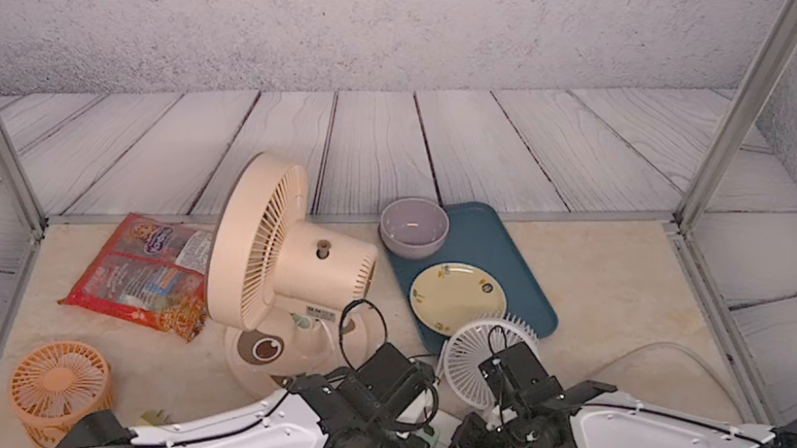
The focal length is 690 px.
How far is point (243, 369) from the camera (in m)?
1.015
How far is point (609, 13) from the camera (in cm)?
98.3
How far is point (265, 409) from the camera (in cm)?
58.5
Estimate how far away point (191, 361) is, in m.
1.048
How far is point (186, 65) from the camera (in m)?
1.047
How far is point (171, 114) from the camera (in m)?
1.116
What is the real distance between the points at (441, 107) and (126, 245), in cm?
56.9
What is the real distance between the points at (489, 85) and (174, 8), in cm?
48.7
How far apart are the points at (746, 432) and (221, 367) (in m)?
0.692
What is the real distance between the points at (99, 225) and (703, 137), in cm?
104.5
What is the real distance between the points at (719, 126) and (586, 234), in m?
0.267
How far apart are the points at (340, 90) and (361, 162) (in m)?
0.151
